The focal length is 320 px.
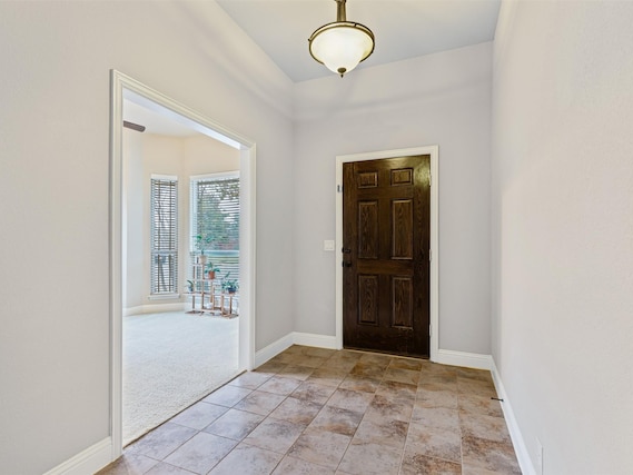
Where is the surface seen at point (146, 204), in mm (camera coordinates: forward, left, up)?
(5563, 2956, 580)

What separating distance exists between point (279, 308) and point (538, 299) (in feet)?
8.58

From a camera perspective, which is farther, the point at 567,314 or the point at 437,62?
the point at 437,62

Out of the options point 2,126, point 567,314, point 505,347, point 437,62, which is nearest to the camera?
point 567,314

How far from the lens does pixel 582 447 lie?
101cm

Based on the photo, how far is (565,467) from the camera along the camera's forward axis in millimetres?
1140

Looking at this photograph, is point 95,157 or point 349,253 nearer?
point 95,157

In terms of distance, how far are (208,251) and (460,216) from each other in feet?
14.0

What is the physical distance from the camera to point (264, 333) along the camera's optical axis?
3337 mm

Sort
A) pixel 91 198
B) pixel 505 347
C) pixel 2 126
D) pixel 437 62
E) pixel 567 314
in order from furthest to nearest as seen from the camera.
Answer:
pixel 437 62
pixel 505 347
pixel 91 198
pixel 2 126
pixel 567 314

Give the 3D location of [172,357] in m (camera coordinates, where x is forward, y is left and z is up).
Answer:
(3.44, 1.54, -1.29)

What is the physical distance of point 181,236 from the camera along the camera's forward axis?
585cm

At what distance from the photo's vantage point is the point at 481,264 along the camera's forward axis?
10.3ft

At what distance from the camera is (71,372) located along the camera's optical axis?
1640 millimetres

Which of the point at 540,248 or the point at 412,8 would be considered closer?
the point at 540,248

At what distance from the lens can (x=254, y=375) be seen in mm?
2988

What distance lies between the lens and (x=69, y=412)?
163 centimetres

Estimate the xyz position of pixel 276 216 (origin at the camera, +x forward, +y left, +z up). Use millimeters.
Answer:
(3555, 445, 235)

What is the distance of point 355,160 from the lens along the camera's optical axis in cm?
362

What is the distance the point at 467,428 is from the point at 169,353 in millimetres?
3015

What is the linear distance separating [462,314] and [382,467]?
1.88 m

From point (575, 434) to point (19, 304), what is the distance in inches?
89.2

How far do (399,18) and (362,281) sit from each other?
101 inches
